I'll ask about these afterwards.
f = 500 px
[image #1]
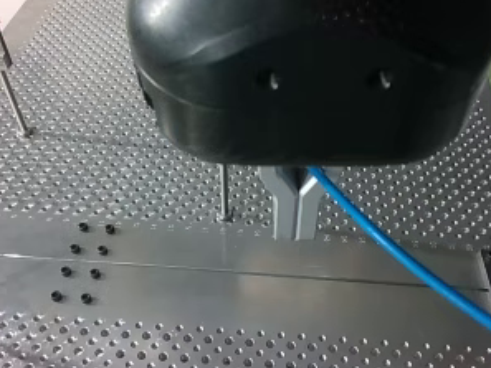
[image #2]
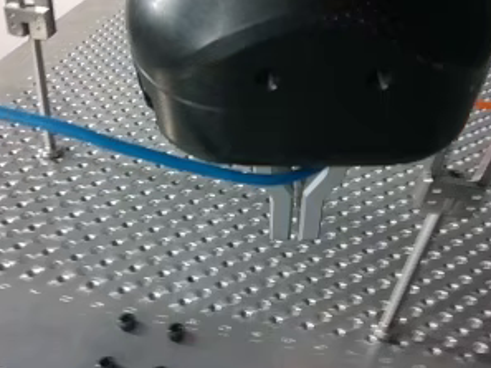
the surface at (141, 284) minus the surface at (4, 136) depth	-11.9 cm
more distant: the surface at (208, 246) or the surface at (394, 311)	the surface at (208, 246)
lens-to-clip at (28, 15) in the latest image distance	35.3 cm
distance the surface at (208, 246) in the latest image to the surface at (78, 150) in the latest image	16.1 cm
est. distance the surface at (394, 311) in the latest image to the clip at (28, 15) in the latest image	31.2 cm
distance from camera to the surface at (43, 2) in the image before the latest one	93.3 cm
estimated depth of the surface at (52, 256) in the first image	54.9 cm
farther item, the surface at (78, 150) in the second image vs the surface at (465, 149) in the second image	the surface at (465, 149) in the second image
